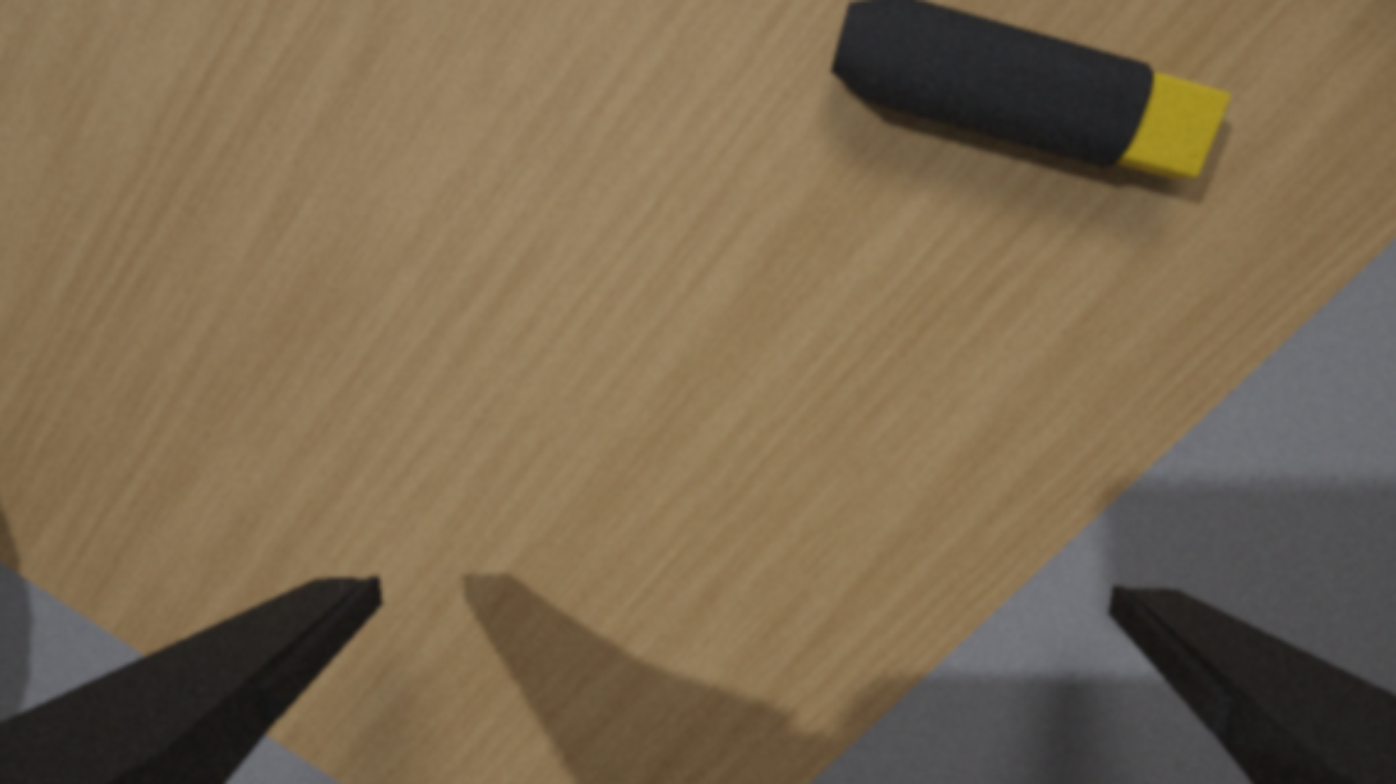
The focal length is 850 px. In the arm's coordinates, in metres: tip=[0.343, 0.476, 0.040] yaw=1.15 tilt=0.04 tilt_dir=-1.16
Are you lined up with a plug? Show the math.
Plug: pixel (1024, 87)
Spot straight below the gripper: (748, 537)
Gap right in the image ~ 0.035 m
Gap up in the image ~ 0.068 m
Image right, in the arm's axes = (cos(yaw), sin(yaw)) = (cos(1.15), sin(1.15)) = (0.408, 0.913)
Image up, in the arm's axes = (-sin(yaw), cos(yaw)) = (-0.913, 0.408)
Move = gap right * image right + gap up * image up = 0.035 * (0.408, 0.913) + 0.068 * (-0.913, 0.408) = (-0.048, 0.060) m
Goal = tip + move = (0.343, 0.476) + (-0.048, 0.060) = (0.295, 0.536) m
Distance to move = sqrt((-0.048)**2 + 0.060**2) = 0.077 m
Lined up (within 0.02 m)? 0.077 >= 0.02, so no
